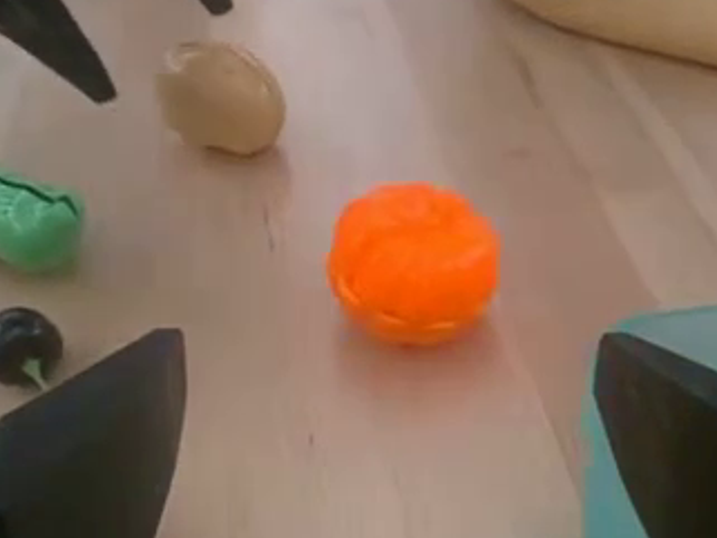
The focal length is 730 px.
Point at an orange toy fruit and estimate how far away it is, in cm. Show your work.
Position in the image: (412, 264)
Opposite edges: (327, 264), (496, 264)
Size in pixels = 496 - 327 = 169 px
Real size ≈ 5.1 cm
Distance = focal length · real size / size in pixels = 730 · 5.1 / 169 = 22.0 cm
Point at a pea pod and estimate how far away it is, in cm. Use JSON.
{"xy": [14, 217], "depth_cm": 24.8}
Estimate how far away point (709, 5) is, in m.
0.32
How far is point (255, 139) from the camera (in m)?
0.29
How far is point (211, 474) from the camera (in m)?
0.21
